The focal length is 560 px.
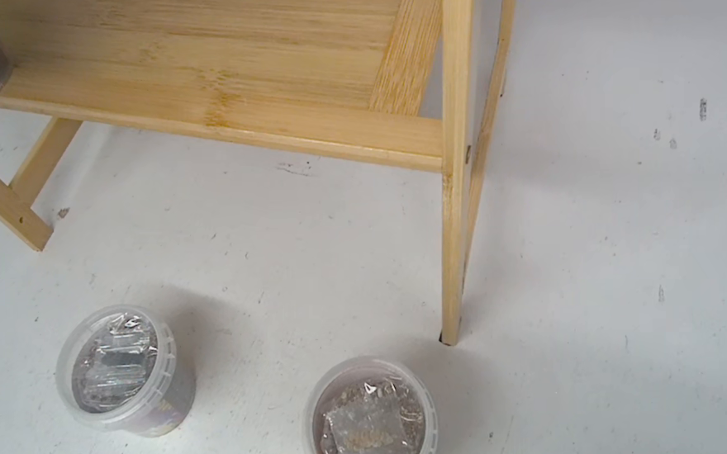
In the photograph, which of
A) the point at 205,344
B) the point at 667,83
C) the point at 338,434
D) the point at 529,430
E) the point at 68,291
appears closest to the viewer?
the point at 338,434

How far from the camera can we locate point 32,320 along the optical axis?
0.39 meters

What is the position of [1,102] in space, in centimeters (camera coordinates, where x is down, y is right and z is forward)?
(-5.8, -18.2, 26.3)

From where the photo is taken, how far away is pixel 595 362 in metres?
0.35

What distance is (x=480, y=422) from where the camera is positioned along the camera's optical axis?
1.111 ft

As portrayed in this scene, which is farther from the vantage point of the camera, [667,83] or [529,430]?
[667,83]

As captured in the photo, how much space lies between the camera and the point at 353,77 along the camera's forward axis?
0.25 meters

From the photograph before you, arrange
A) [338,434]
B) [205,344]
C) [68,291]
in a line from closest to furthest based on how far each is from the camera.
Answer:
[338,434] → [205,344] → [68,291]

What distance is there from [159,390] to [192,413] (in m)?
0.05

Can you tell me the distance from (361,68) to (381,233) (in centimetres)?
17.8

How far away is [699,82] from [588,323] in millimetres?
224

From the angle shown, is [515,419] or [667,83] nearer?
[515,419]

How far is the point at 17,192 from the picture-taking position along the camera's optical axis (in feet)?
1.35

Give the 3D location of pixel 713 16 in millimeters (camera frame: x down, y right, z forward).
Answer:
(-165, 290, 501)

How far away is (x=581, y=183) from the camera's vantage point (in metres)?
0.42

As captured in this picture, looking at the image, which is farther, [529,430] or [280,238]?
[280,238]

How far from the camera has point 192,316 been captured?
384 mm

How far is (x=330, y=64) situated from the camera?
0.25 m

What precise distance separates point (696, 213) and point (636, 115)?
8.8 cm

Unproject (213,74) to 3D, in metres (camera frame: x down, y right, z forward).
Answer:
(-0.066, -0.070, 0.256)

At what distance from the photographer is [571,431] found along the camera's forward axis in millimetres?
334

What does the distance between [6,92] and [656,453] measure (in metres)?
0.39

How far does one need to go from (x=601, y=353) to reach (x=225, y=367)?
9.42 inches
